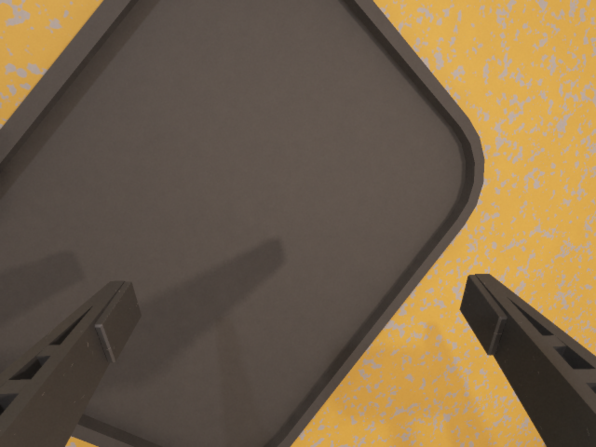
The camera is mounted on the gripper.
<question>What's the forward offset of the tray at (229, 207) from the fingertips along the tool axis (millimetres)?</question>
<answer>~73 millimetres</answer>
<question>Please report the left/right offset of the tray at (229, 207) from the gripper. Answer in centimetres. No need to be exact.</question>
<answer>Left by 3 centimetres</answer>
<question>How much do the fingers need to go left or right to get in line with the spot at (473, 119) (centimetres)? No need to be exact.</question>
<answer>Right by 11 centimetres</answer>
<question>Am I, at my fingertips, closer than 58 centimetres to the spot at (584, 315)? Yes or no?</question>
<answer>Yes</answer>
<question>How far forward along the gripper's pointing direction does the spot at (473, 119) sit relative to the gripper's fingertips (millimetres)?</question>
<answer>~127 millimetres</answer>
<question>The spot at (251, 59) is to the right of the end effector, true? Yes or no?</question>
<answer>No</answer>
